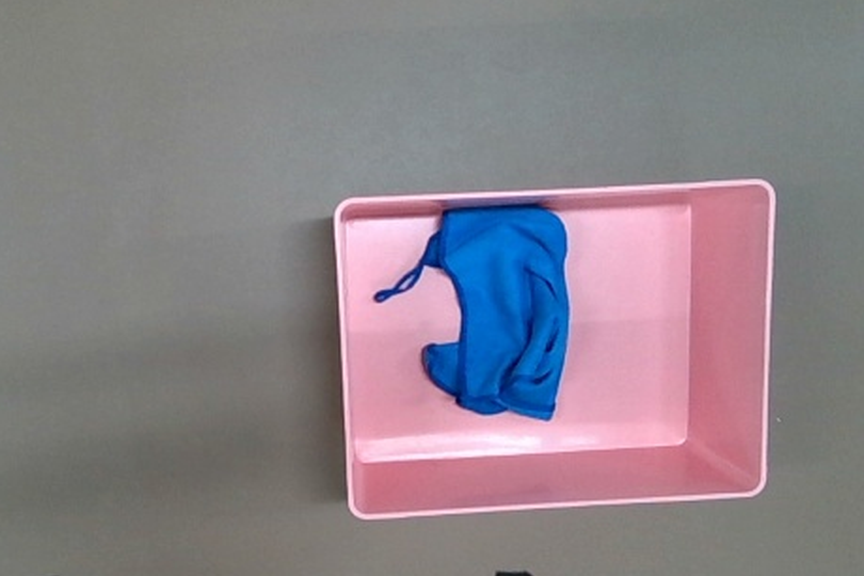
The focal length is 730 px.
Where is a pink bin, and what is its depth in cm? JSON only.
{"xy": [659, 422], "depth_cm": 65.6}
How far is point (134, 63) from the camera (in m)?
0.602
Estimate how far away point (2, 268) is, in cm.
62.7
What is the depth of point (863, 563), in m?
0.677
